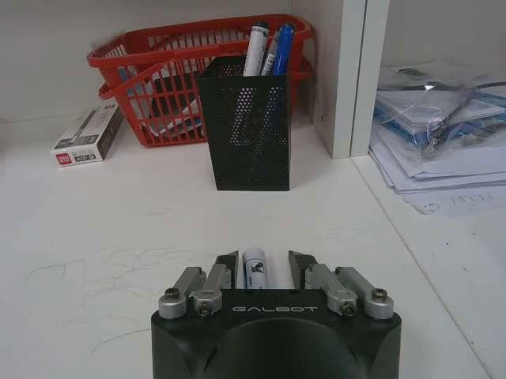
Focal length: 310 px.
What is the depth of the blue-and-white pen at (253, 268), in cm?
20.2
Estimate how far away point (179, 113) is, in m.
0.360
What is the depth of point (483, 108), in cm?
32.4
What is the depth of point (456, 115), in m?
0.310
